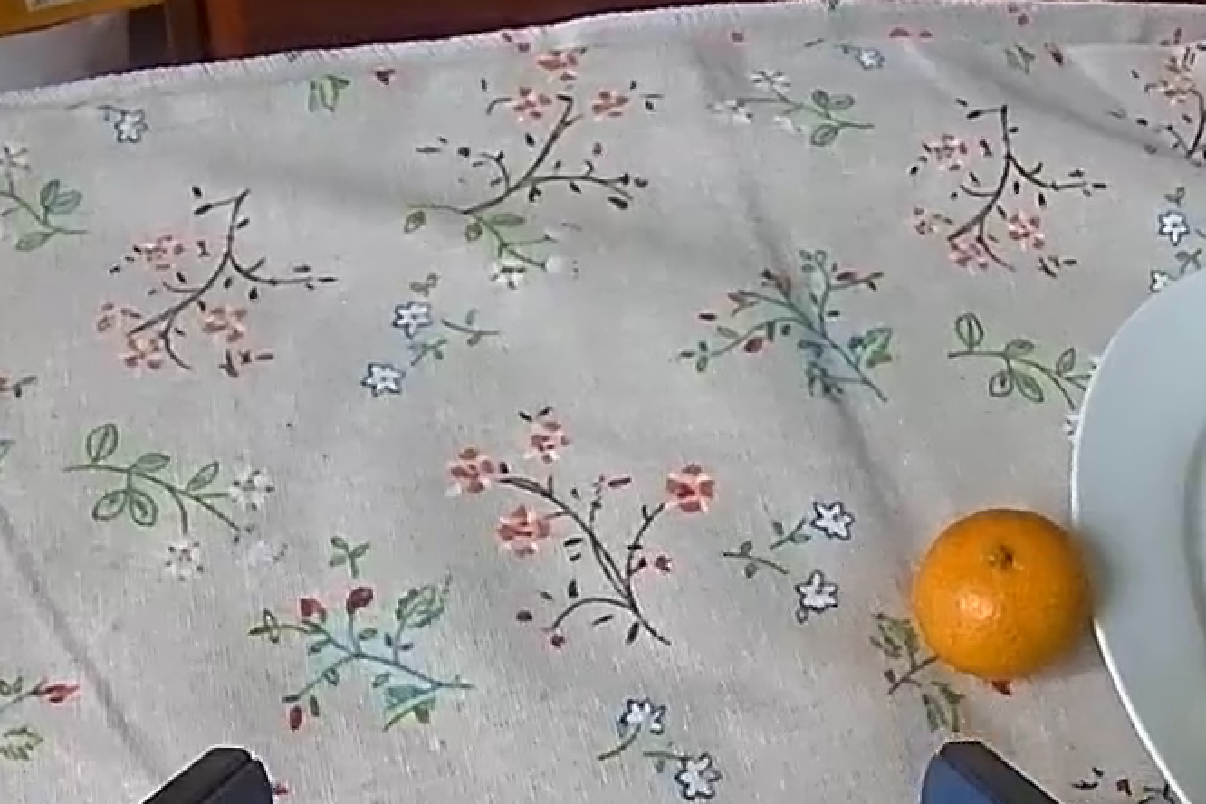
the orange seen at column 1005, row 580 how wide
Answer in cm.
3.5 centimeters
What distance is the orange seen at column 1005, row 580 from the camera at? Answer in cm.
24.6 centimeters
